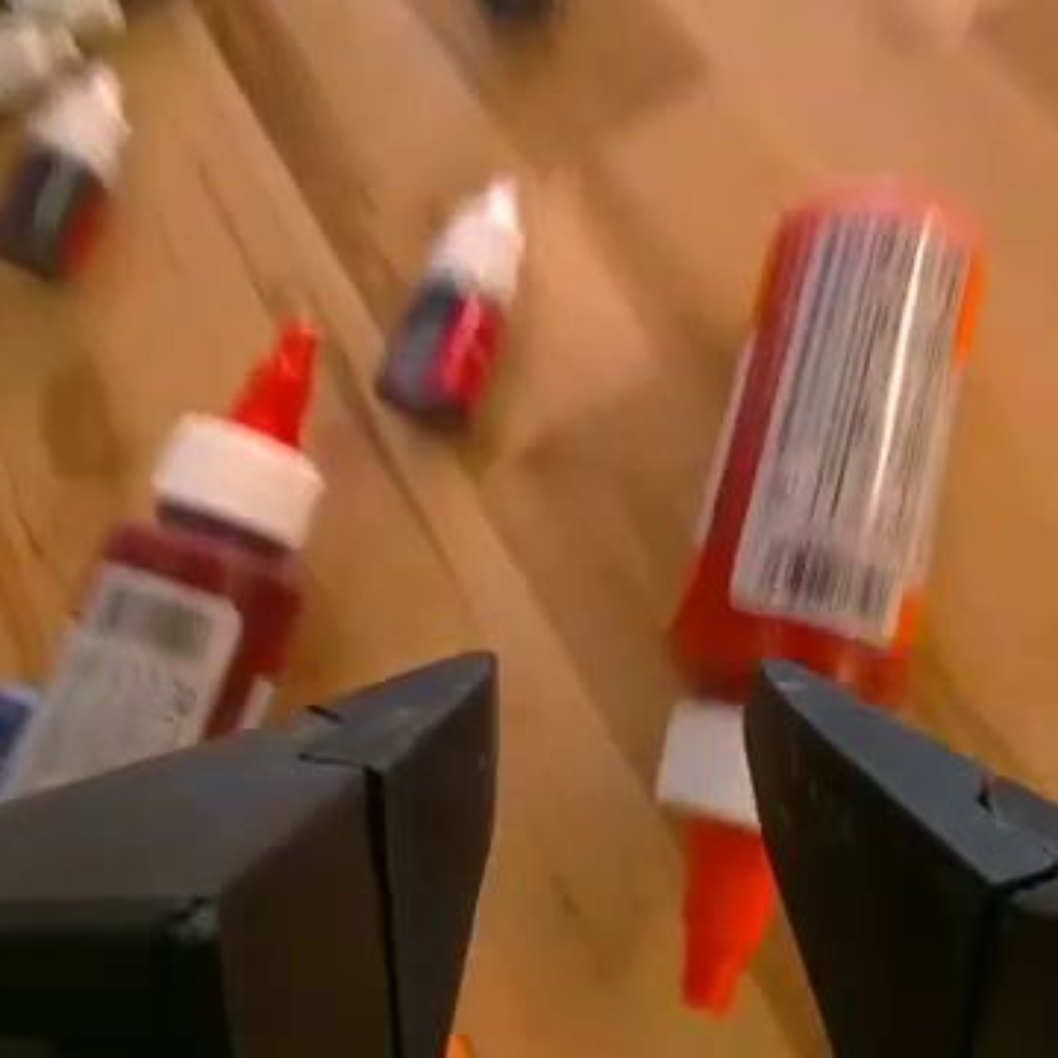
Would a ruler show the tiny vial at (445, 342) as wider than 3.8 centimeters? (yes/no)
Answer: no
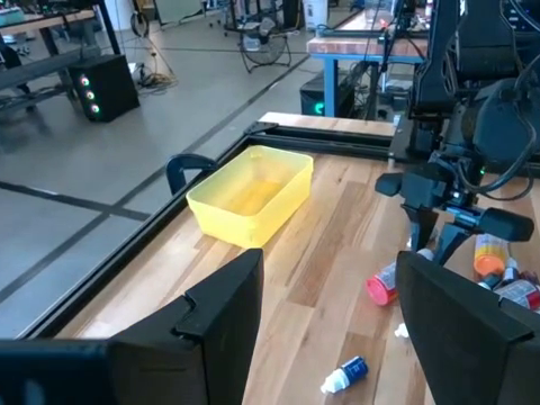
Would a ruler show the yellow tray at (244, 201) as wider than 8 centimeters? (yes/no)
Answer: yes
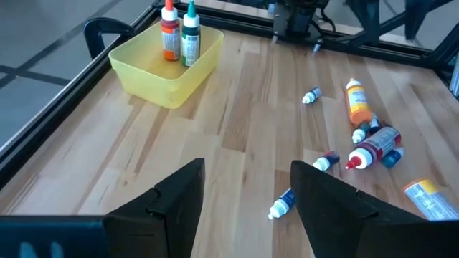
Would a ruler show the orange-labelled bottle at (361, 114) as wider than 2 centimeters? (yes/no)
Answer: yes
